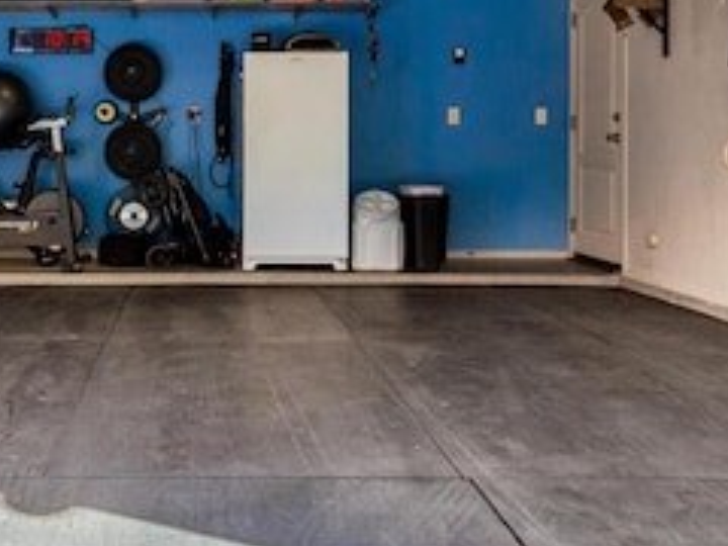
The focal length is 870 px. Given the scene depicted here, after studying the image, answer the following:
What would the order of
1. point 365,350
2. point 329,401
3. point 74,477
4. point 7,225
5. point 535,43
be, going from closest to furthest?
point 74,477
point 329,401
point 365,350
point 7,225
point 535,43

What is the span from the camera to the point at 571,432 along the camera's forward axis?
3250mm

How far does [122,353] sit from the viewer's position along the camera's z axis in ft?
13.3

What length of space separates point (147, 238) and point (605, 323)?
3.33 m

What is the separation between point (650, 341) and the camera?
479cm

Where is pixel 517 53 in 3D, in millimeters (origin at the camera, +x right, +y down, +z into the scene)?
(1219, -1848, 7392)

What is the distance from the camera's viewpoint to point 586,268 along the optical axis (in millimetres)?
7057

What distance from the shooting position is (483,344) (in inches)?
180

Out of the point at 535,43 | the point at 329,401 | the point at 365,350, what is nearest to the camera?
the point at 329,401

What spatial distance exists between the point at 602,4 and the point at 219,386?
15.6 feet

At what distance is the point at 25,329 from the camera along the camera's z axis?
178 inches

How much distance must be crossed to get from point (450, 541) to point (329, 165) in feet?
14.7

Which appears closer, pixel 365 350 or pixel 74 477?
pixel 74 477

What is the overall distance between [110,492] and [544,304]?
3.82 meters

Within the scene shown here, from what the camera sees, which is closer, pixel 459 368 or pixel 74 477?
pixel 74 477

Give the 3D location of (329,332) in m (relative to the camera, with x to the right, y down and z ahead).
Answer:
(-0.22, 0.30, 4.75)

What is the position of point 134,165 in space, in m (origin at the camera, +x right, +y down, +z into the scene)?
(-1.83, -0.85, 6.66)

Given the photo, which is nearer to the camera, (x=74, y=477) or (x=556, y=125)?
(x=74, y=477)

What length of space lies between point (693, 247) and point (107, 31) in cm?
449

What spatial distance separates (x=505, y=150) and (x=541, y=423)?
4.44 meters

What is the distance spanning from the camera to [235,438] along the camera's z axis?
296 cm

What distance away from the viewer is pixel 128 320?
487 cm

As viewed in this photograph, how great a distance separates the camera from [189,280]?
621cm
